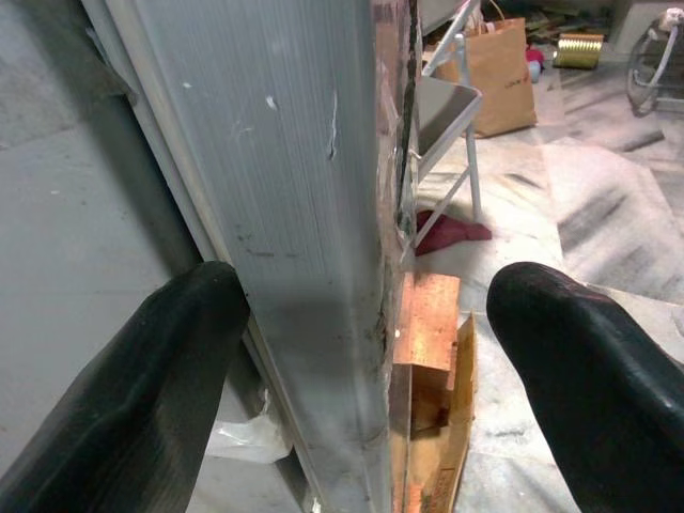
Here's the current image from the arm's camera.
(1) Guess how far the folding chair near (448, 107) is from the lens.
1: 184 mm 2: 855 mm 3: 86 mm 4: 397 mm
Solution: 2
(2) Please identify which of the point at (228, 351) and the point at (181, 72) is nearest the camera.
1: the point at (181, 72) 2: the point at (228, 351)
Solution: 1
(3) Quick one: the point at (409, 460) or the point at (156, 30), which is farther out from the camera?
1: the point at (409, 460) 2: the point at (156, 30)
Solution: 1
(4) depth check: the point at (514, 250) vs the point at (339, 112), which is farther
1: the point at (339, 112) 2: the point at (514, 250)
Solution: 2
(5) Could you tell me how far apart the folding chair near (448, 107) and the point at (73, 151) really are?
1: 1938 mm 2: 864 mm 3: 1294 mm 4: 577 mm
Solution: 2
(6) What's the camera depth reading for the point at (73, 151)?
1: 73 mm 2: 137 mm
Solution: 1
